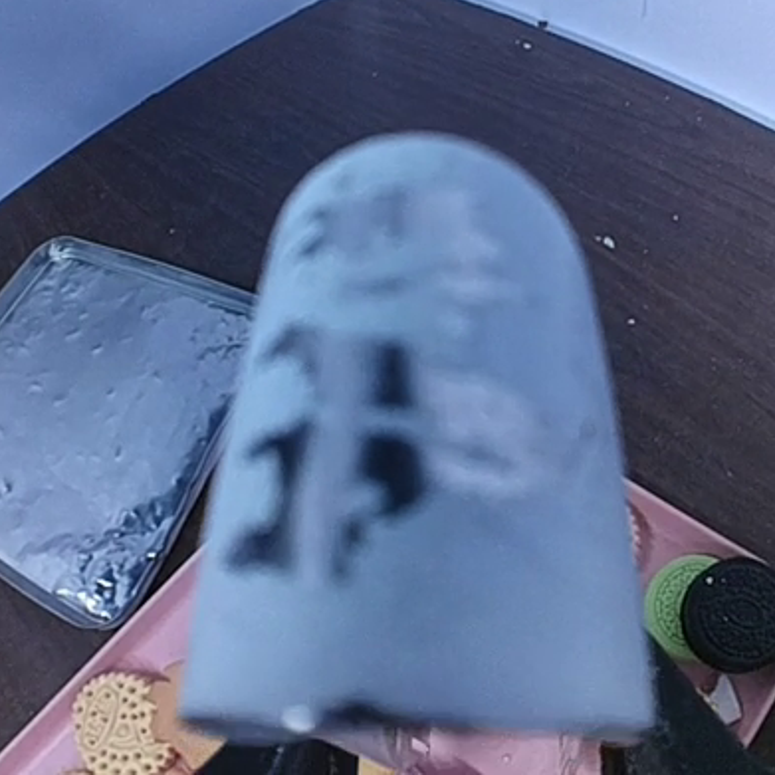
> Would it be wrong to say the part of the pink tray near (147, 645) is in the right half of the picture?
yes
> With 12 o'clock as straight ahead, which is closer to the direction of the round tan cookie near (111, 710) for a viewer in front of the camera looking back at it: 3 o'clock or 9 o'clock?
3 o'clock
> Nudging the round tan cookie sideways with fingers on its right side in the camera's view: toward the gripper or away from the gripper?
away from the gripper
